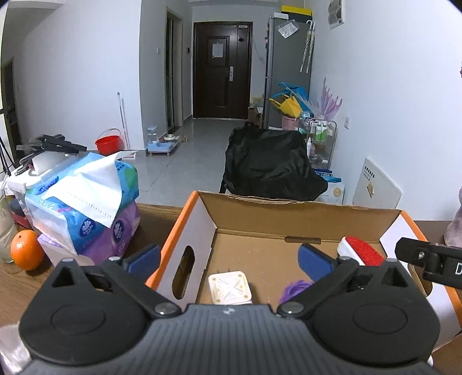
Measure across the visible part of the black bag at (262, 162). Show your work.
Actual size: about 51.5 cm
Edges: (225, 157), (313, 169)
Size in the image = sqrt((313 - 225)^2 + (169 - 157)^2) = 89 px
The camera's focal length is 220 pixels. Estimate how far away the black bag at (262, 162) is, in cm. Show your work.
Distance = focal length * actual size / size in the image = 220 * 51.5 / 89 = 127.3 cm
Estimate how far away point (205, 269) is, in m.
0.26
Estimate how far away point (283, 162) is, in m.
1.28
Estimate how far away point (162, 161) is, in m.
2.39
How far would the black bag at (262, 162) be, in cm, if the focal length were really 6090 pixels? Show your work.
Distance = focal length * actual size / size in the image = 6090 * 51.5 / 89 = 3524.0 cm
